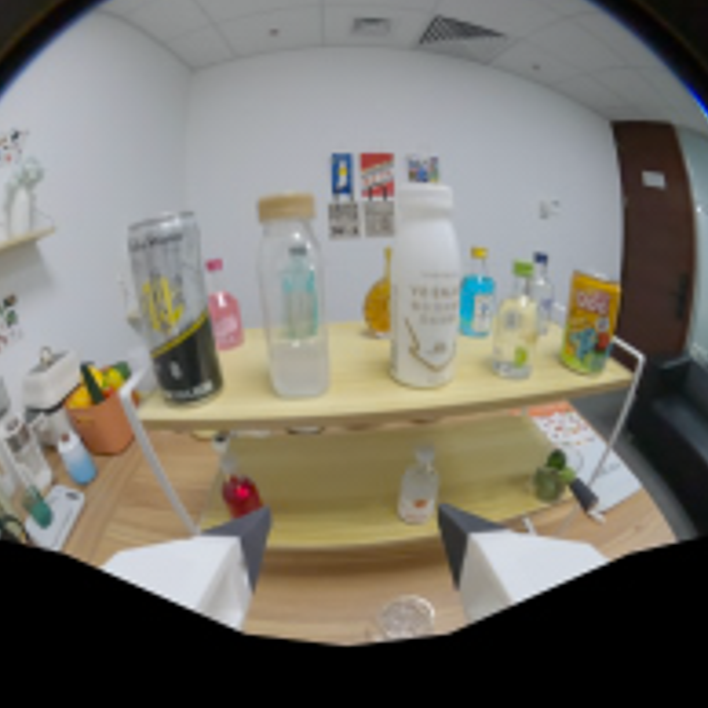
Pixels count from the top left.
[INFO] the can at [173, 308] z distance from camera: 19.2 centimetres
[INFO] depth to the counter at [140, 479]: 54.0 centimetres
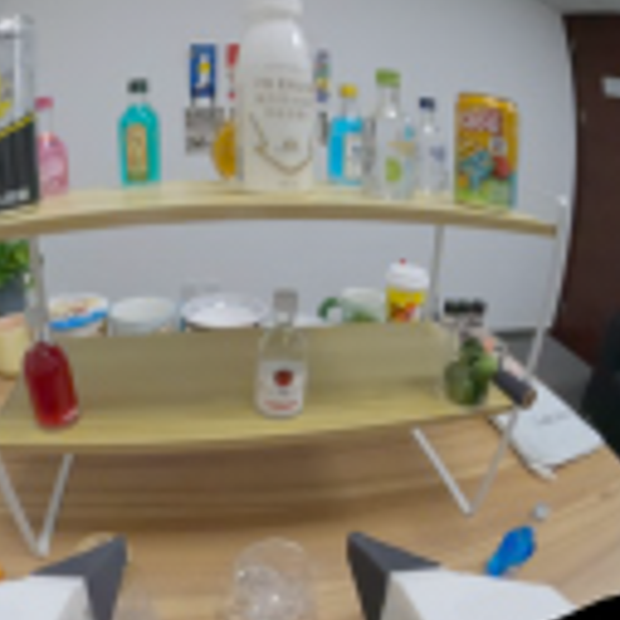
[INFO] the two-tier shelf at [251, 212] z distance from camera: 24.8 centimetres
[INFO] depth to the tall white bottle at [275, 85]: 24.3 centimetres
